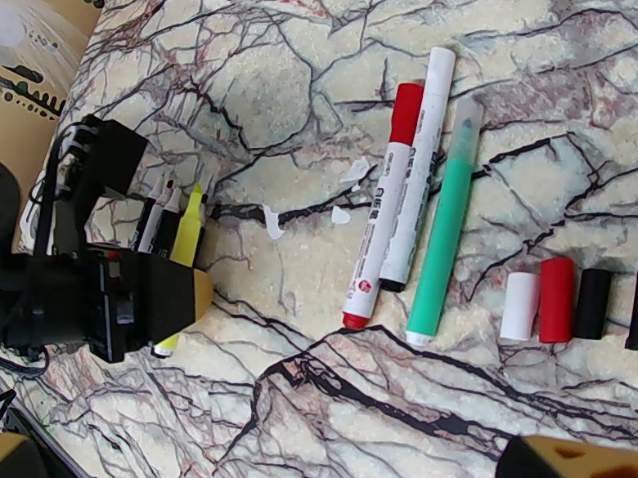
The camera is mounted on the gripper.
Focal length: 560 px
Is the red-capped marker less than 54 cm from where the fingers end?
Yes

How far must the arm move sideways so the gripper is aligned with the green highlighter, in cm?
8.7 cm to the right

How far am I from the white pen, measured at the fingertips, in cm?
Approximately 22.6 cm

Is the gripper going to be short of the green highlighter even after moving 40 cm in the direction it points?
No

